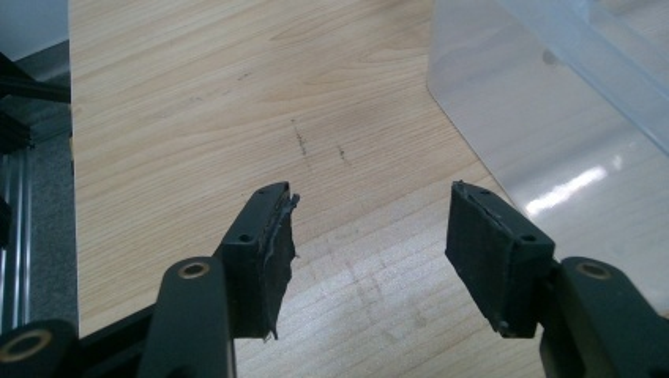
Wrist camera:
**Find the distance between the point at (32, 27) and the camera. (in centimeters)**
109.5 cm

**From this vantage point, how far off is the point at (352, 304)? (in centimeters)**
16.7 cm

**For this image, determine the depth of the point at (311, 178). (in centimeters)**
20.0 cm

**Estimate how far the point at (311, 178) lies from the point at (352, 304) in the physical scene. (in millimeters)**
74 mm

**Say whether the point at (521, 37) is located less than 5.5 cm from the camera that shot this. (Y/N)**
N

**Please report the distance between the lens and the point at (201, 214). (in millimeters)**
201 mm

